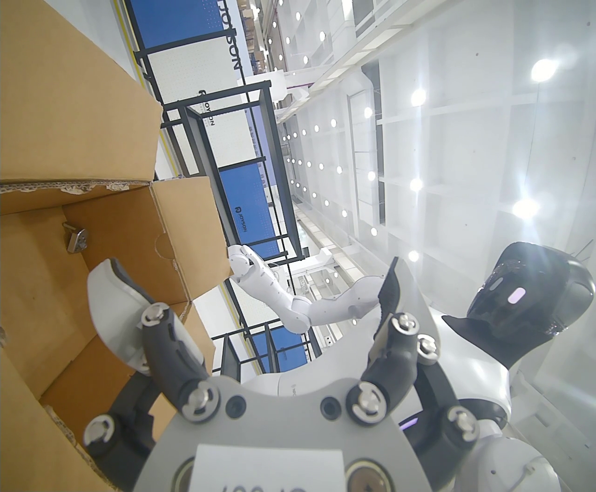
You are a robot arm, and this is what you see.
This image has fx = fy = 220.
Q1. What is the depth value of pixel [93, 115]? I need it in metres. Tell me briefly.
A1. That's 0.20 meters.

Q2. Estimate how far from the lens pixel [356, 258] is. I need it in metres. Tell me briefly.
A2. That's 7.29 meters.

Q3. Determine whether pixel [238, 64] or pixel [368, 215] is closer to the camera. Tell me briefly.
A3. Pixel [238, 64], by the look of it.

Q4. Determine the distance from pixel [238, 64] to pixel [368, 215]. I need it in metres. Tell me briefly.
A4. ~5.58 meters

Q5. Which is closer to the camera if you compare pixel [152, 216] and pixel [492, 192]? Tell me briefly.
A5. I'd say pixel [152, 216].

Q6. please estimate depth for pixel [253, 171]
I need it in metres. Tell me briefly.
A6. 2.93 meters.

